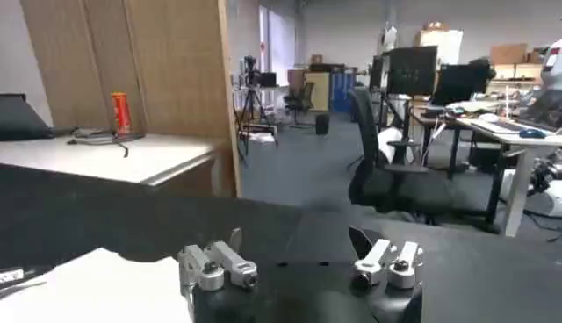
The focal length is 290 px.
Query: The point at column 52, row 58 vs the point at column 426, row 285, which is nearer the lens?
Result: point at column 426, row 285
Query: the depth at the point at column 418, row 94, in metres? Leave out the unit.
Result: 2.10
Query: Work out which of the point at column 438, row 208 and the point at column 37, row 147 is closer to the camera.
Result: point at column 37, row 147
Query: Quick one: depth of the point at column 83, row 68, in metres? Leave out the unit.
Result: 1.65
